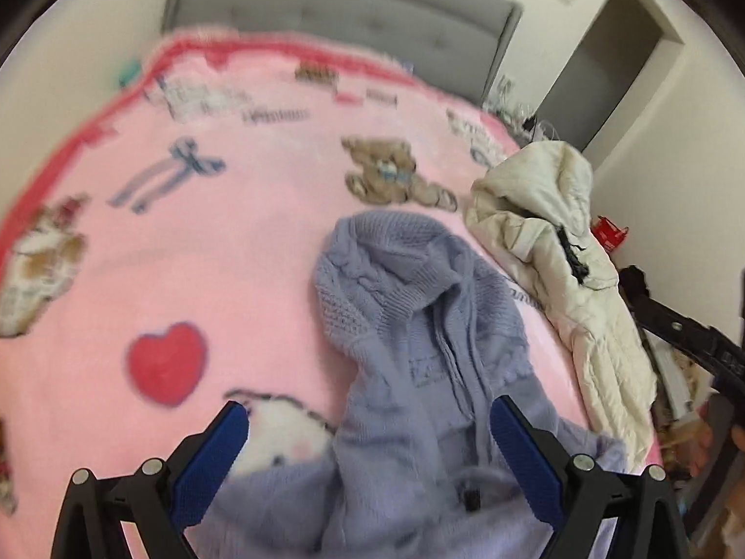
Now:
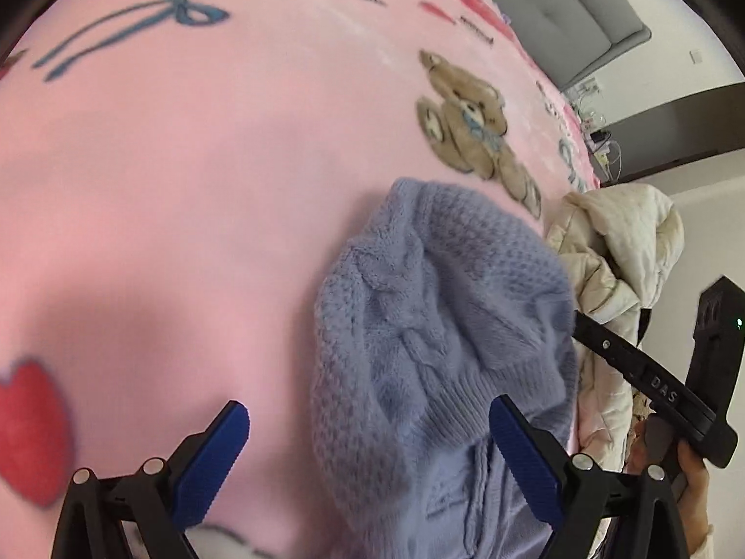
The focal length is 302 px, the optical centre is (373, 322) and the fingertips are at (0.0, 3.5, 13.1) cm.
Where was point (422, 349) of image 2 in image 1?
[369, 283]
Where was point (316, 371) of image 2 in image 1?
[322, 306]
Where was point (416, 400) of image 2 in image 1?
[375, 307]
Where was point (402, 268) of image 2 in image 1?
[348, 253]
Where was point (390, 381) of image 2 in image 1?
[358, 302]
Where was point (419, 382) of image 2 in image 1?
[373, 299]
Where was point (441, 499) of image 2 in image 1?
[425, 374]
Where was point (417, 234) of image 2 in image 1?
[352, 238]
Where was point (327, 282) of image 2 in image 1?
[316, 269]
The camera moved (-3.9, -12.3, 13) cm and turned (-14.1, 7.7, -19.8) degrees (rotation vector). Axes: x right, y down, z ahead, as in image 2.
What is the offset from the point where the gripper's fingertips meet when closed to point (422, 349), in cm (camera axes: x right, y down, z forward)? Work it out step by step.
Match in image 1: (369, 283)
Lens distortion: small
Corrected for the turn = (369, 283) rotated by (14.1, -7.7, 19.8) degrees = (355, 198)
Parallax in y = 198 - 349 = -151 px
Pixels from centre = 198 - 322 = -124 px
Depth = (focal length * move down - pixels from centre * move ahead) / parallax = (302 * (-12.3) - (-124) * 13) / (-151) = (-3714.6 - (-1612)) / (-151) = -2102.6 / (-151) = 13.9 cm
Right of the camera = (x - centre x) * depth / focal length = (422 - 373) * 13.9 / 302 = 2.3 cm
Down from the camera = (y - centre y) * depth / focal length = (349 - 322) * 13.9 / 302 = 1.2 cm
Offset = (right, down, depth) - fingertips = (2.3, 1.2, 13.9) - (0.0, 3.5, 13.1) = (2.3, -2.3, 0.8) cm
Between the fingers? no
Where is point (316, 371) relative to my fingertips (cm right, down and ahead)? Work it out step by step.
Match in image 1: (322, 306)
Lens distortion: small
Corrected for the turn = (322, 306) rotated by (14.1, -7.7, 19.8) degrees = (299, 203)
Parallax in y = 203 - 371 = -168 px
Pixels from centre = 203 - 322 = -119 px
Depth = (focal length * move down - pixels from centre * move ahead) / parallax = (302 * (-12.3) - (-119) * 13) / (-168) = (-3714.6 - (-1547)) / (-168) = -2167.6 / (-168) = 12.9 cm
Right of the camera = (x - centre x) * depth / focal length = (316 - 373) * 12.9 / 302 = -2.4 cm
Down from the camera = (y - centre y) * depth / focal length = (371 - 322) * 12.9 / 302 = 2.1 cm
Offset = (right, down, depth) - fingertips = (-2.4, 2.1, 12.9) - (0.0, 3.5, 13.1) = (-2.4, -1.4, -0.2) cm
Between the fingers? maybe
